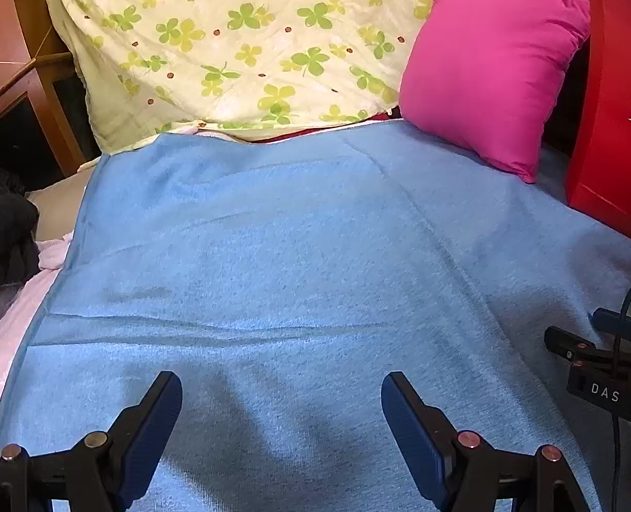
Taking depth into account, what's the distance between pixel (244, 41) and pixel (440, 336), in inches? Approximately 34.6 inches.
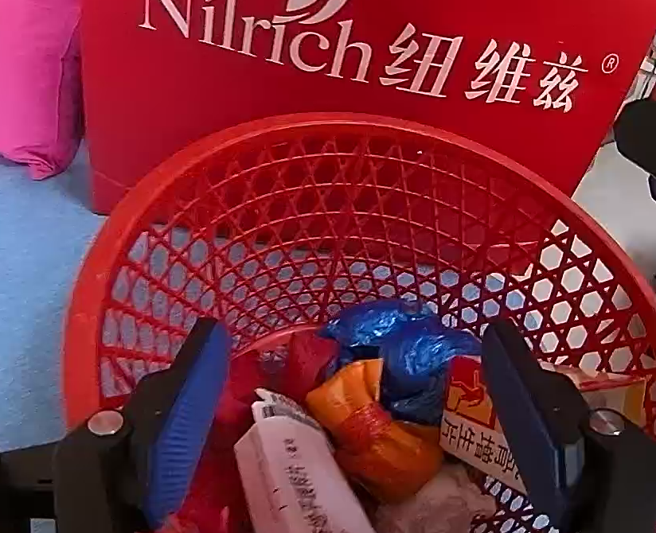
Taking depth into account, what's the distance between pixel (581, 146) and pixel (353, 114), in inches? Approximately 6.5 inches.
